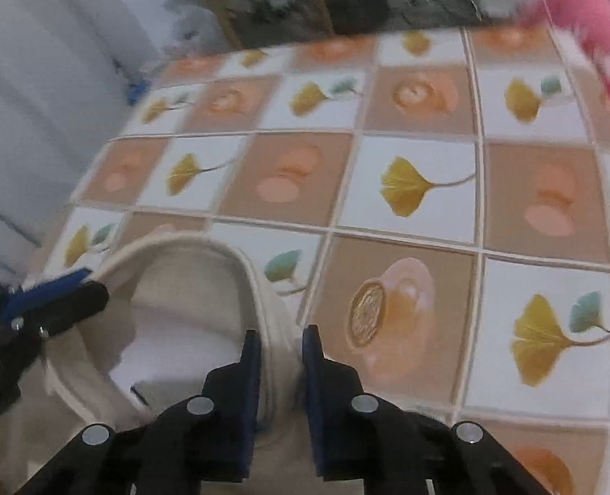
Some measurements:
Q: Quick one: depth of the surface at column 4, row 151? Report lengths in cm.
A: 81.3 cm.
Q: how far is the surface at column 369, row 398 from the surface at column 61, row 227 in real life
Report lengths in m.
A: 0.396 m.
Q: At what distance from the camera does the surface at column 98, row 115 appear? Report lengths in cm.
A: 111.9 cm.
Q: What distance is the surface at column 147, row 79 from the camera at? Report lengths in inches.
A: 55.1 in.
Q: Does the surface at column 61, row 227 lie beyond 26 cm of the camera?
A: Yep.
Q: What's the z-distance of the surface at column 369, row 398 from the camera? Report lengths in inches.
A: 3.2 in.
